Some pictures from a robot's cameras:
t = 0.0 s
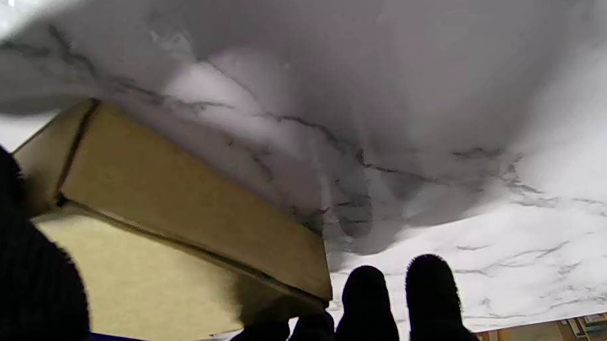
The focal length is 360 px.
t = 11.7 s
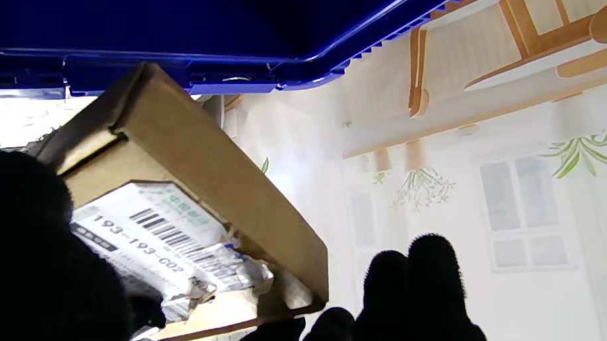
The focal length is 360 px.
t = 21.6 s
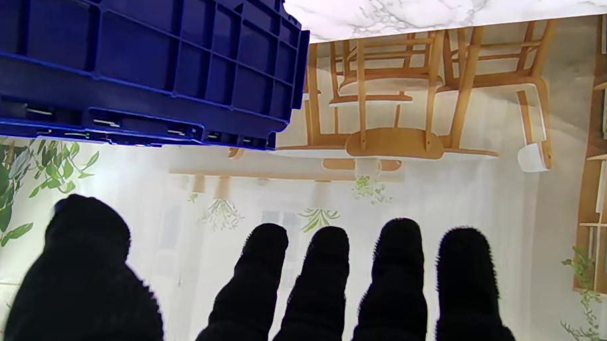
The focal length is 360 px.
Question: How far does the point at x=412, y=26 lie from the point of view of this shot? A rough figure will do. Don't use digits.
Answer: forty-one centimetres

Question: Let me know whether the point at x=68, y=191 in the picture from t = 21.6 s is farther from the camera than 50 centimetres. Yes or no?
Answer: yes

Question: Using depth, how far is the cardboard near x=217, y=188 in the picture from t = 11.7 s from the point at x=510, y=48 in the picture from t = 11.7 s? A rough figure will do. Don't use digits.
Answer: fifty-six centimetres

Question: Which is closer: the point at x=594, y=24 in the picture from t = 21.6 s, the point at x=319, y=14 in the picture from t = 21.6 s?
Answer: the point at x=319, y=14 in the picture from t = 21.6 s

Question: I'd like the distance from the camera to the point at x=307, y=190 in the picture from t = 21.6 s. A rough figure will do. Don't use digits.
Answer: seventy-one centimetres

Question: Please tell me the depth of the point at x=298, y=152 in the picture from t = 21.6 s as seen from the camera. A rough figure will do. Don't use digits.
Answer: seventy-four centimetres

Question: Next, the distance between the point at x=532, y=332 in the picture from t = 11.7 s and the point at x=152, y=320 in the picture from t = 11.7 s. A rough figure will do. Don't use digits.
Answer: fifty centimetres

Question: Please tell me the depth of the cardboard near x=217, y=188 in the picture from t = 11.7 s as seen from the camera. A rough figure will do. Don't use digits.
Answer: eleven centimetres

